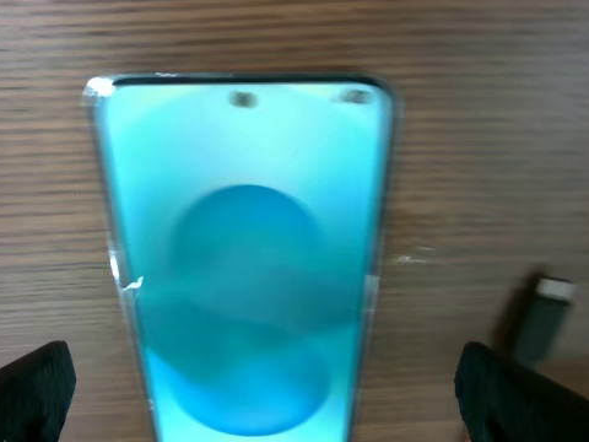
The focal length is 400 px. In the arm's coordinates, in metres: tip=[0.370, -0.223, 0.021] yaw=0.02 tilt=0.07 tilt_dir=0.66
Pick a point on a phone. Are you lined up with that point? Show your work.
Phone: at (246, 155)
Spot straight below the gripper: (262, 306)
Gap right in the image ≈ -0.004 m
Gap up in the image ≈ 0.044 m
Image right, in the arm's axes = (cos(yaw), sin(yaw)) = (cos(0.02), sin(0.02)) = (1.000, 0.020)
Image up, in the arm's axes = (-sin(yaw), cos(yaw)) = (-0.020, 1.000)
Move = gap right × image right + gap up × image up = -0.004 × (1.000, 0.020) + 0.044 × (-0.020, 1.000) = (-0.005, 0.044) m
New position = tip + move = (0.370, -0.223) + (-0.005, 0.044) = (0.365, -0.179) m
Length of the move = √((-0.005)² + 0.044²) = 0.044 m
Lined up (within 0.02 m)? 0.044 ≥ 0.02, so no
